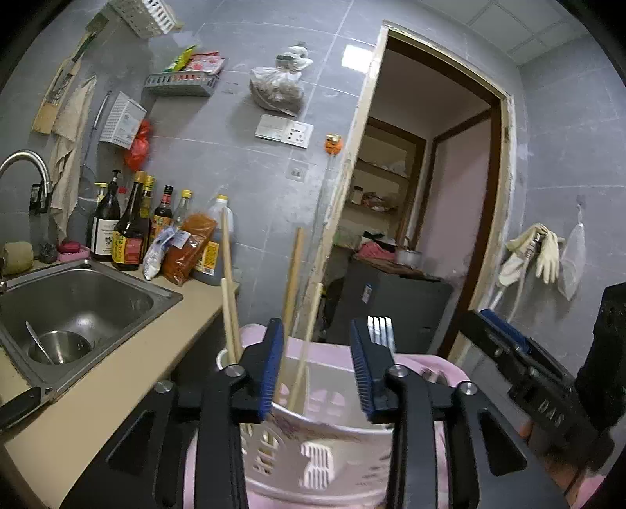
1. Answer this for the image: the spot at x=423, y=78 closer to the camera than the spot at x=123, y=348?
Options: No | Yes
No
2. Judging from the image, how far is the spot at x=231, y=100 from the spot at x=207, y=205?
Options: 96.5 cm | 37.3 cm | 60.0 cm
37.3 cm
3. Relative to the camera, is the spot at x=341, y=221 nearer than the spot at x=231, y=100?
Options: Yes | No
No
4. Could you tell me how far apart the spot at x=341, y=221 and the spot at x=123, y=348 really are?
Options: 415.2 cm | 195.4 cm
195.4 cm
